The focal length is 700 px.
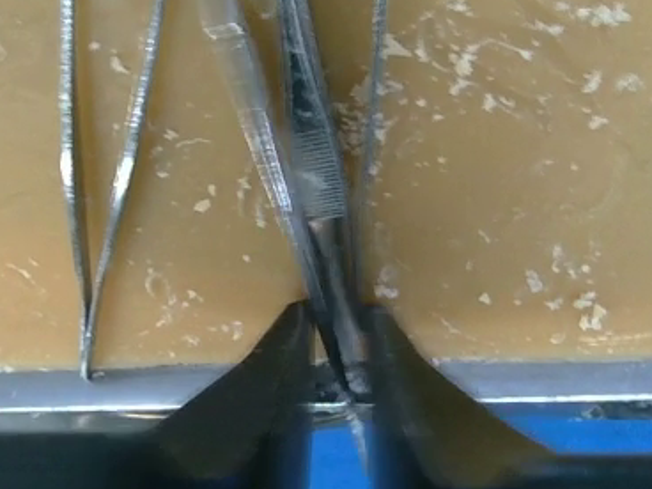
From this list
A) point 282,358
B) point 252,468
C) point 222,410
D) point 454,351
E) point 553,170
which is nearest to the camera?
point 252,468

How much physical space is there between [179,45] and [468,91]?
50mm

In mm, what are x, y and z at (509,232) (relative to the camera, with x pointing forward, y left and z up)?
(137, -36, 2)

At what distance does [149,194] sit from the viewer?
135mm

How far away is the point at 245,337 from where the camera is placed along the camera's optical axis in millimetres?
156

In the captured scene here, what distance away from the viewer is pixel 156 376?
0.16 m

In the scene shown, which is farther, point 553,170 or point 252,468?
point 553,170

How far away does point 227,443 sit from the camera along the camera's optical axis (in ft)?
0.25

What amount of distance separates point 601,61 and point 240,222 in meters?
0.07

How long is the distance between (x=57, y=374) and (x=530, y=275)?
4.29 inches

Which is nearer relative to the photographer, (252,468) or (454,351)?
(252,468)

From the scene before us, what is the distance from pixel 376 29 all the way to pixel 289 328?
53 mm

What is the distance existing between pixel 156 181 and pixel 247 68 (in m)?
0.03

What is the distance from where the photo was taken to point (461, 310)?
0.490ft

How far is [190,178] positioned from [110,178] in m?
0.01

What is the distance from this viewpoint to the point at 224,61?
118 mm

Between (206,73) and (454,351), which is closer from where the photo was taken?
(206,73)

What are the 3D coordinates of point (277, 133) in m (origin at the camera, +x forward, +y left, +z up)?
(0.125, 0.009, 0.020)

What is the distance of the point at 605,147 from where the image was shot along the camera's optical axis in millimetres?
125

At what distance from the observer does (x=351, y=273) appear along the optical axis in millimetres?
142

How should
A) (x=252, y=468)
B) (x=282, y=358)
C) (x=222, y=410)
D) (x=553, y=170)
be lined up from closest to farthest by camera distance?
(x=252, y=468)
(x=222, y=410)
(x=282, y=358)
(x=553, y=170)

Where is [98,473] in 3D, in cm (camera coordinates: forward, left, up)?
(3.3, 1.1, -1.1)

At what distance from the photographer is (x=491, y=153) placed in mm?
127
